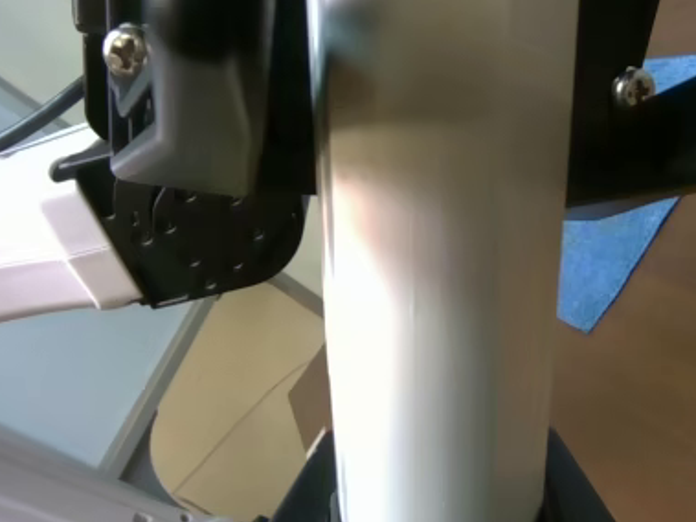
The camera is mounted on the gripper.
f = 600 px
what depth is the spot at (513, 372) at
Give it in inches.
2.5
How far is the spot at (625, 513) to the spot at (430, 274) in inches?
14.8
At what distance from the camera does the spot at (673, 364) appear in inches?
15.3
